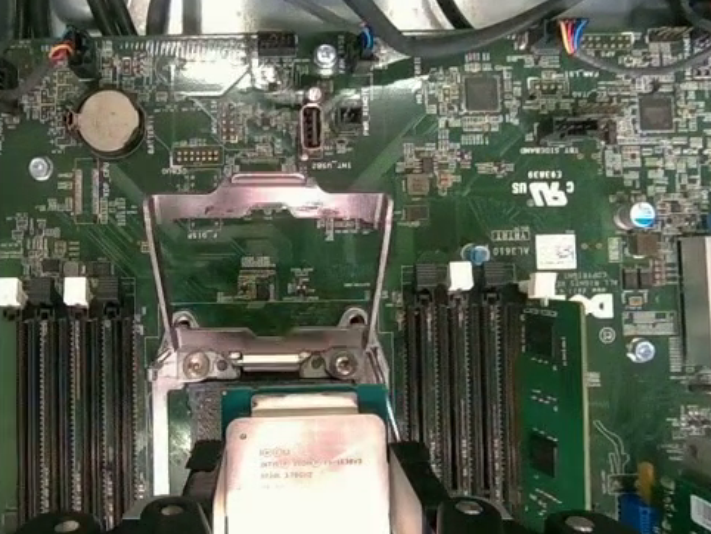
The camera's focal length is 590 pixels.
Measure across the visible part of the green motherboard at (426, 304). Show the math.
Actual size ≈ 20.9 cm
Edge pixels: (25, 297), (681, 310)
Size in pixels = √((681 - 25)² + (310 - 297)²) = 656 px
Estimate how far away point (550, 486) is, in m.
0.167
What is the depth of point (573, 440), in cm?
15.9
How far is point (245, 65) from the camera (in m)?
0.194
